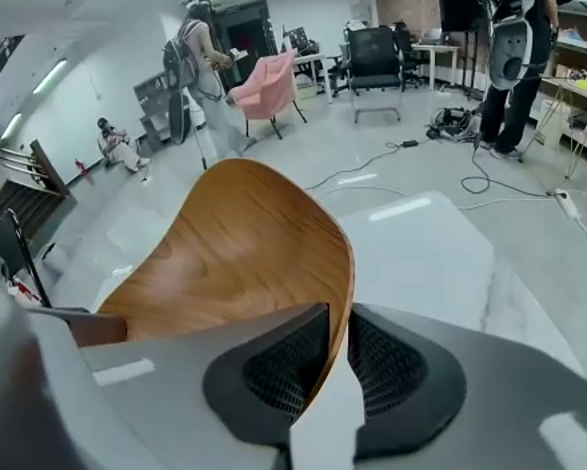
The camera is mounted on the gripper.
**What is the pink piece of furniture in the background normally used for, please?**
It is normally used for sitting on.

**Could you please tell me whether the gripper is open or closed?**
Closed on a wooden edge

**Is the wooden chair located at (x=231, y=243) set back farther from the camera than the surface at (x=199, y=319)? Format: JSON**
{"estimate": true}

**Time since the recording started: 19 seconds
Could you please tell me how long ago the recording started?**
19 seconds

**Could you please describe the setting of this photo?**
It is an indoor, office-like room with a pale, shiny floor.

